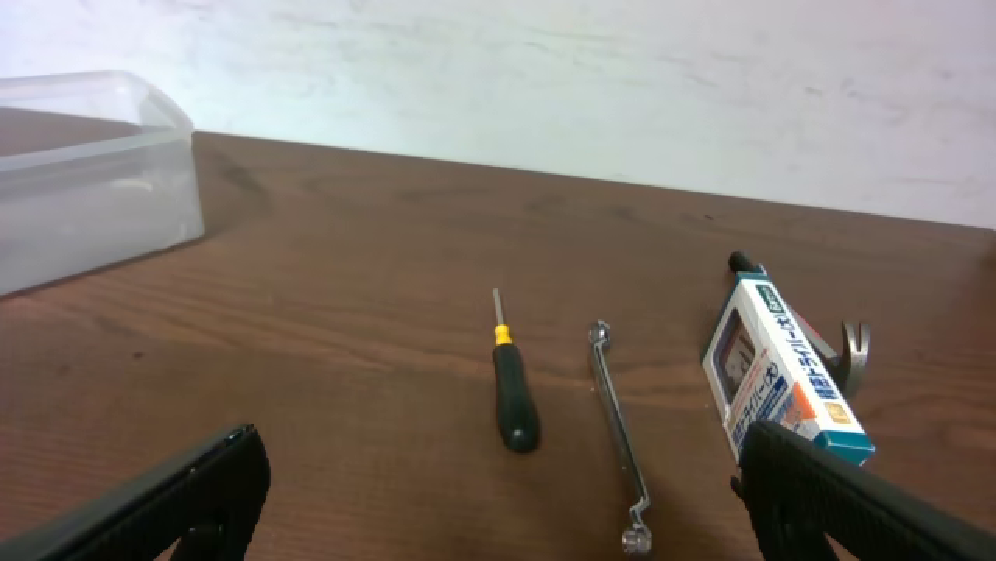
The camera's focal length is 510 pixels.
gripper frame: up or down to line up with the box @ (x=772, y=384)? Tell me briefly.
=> It's down in the gripper's frame.
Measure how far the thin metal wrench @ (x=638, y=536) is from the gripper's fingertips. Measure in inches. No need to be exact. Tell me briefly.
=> Estimated at 8 in.
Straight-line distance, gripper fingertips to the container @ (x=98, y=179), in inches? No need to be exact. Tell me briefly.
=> Estimated at 15 in.
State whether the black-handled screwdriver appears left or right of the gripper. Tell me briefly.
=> The black-handled screwdriver? right.
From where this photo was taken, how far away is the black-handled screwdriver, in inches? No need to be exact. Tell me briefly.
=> Somewhere near 12 in.
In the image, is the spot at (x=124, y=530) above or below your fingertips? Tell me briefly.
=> In the image, the spot at (x=124, y=530) is below the fingertips.
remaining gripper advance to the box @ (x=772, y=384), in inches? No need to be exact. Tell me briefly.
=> Something like 6 in.
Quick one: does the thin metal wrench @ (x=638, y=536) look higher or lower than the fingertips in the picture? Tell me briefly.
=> The thin metal wrench @ (x=638, y=536) is lower in the picture.
